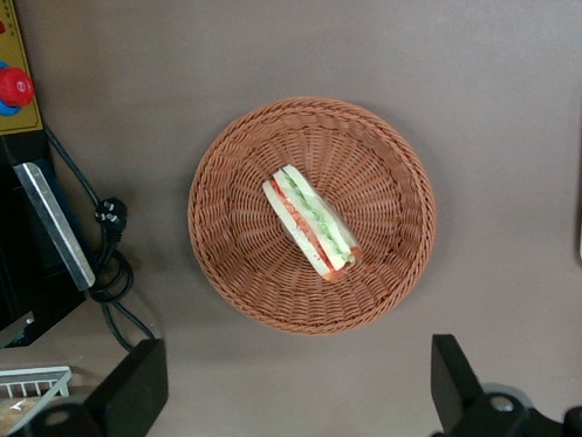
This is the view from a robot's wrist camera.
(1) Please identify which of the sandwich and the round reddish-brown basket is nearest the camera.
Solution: The sandwich.
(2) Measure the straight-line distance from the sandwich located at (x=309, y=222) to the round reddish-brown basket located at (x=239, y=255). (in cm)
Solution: 14 centimeters.
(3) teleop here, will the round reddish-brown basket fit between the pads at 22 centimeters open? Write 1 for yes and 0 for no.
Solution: 0
